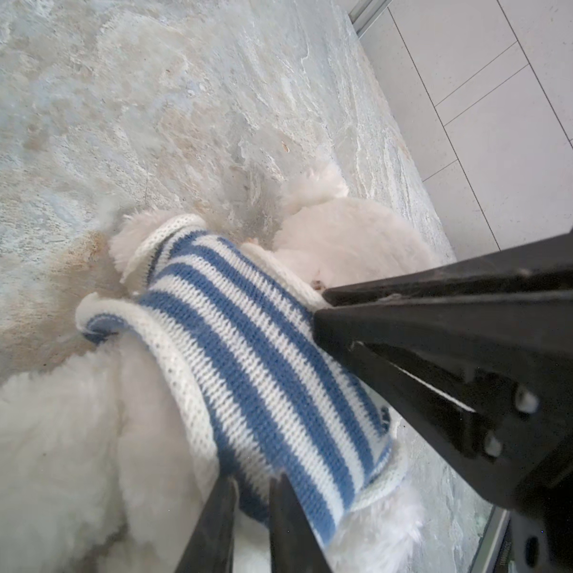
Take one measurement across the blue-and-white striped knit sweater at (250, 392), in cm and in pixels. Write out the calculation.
Physical span ≈ 13.2 cm
Edge pixels: (140, 252), (345, 512)
Span in the image = √((345 - 140)² + (512 - 252)²) = 331 px
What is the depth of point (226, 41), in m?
0.313
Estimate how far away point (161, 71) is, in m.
0.246
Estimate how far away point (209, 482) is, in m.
0.089
